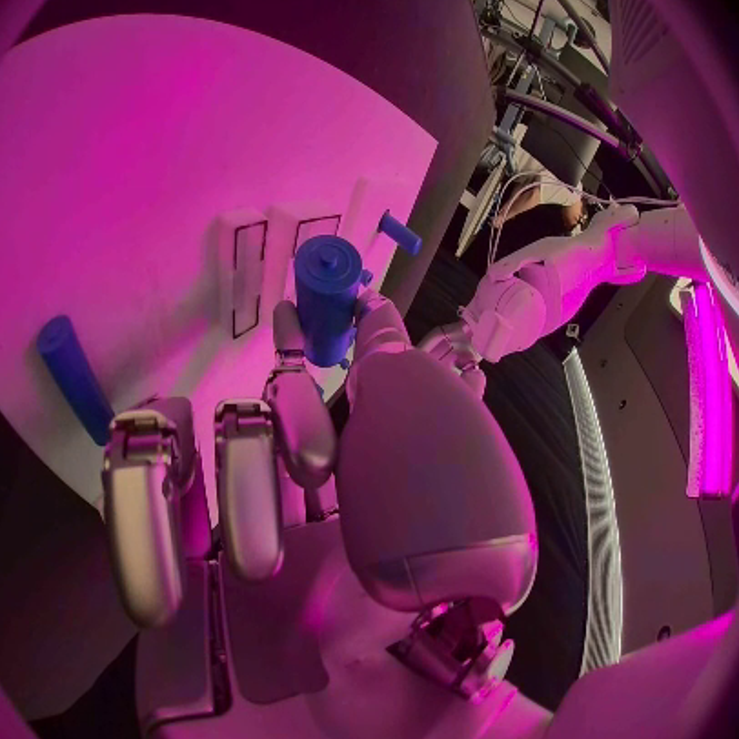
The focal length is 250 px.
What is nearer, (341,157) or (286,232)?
(286,232)

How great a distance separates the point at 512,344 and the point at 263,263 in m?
0.33

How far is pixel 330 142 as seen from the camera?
0.396 feet

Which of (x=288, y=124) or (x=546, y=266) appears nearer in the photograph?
(x=288, y=124)

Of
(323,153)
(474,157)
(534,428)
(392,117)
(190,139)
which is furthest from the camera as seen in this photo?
(534,428)

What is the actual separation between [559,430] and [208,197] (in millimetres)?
2348

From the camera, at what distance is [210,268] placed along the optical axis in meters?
0.10

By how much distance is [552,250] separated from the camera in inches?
11.56

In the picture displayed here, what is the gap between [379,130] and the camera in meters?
0.15

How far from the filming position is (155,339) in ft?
0.29

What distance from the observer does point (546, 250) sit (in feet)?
0.98

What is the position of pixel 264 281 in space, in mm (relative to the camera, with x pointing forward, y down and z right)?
(123, -39, -57)

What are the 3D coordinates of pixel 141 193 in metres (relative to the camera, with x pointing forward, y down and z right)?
(0.053, -0.051, -0.078)

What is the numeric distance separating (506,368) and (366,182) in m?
1.92

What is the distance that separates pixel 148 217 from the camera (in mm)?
60

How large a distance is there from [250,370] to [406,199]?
0.743ft

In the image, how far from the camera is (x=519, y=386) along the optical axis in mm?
1717
